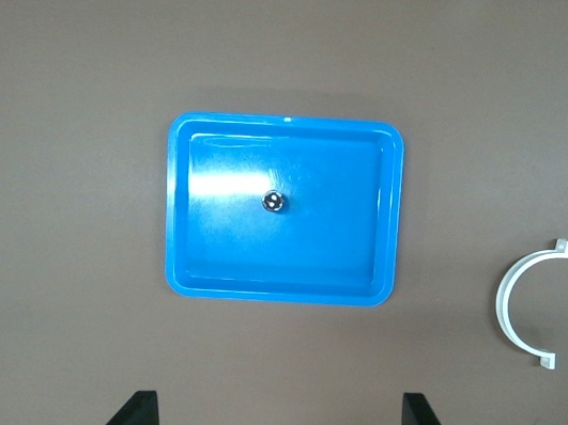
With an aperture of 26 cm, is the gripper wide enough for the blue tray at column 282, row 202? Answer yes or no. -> No.
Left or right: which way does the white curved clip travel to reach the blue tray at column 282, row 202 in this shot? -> Left.
